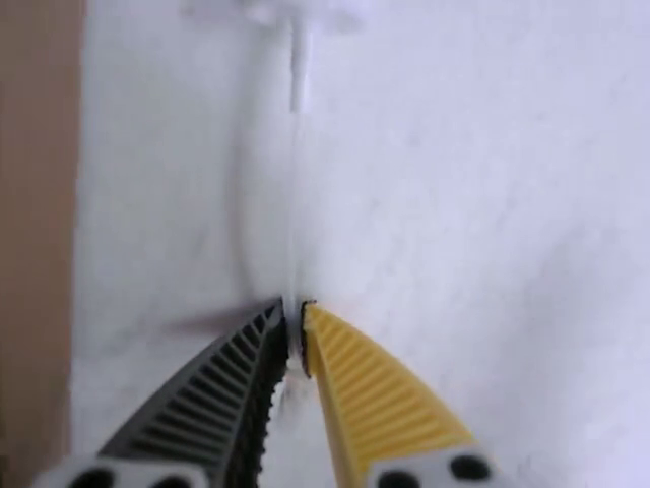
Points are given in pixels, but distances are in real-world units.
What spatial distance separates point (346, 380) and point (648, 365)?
5.28 inches

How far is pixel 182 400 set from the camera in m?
0.094

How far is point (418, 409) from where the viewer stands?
3.70 inches

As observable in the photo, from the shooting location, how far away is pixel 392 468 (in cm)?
7.8

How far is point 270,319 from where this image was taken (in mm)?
123

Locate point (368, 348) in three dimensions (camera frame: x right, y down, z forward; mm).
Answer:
(13, 26, 112)

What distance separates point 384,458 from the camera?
0.083m

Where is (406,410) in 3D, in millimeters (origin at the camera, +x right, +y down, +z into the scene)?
(18, 34, 94)

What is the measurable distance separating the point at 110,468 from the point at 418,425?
5.6 centimetres

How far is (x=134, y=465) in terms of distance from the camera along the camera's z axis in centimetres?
7.7

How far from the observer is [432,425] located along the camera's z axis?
9.0 centimetres

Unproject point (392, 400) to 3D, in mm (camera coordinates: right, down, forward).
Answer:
(16, 33, 97)

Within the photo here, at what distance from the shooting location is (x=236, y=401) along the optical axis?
94 millimetres

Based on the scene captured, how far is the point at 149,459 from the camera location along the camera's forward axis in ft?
0.263
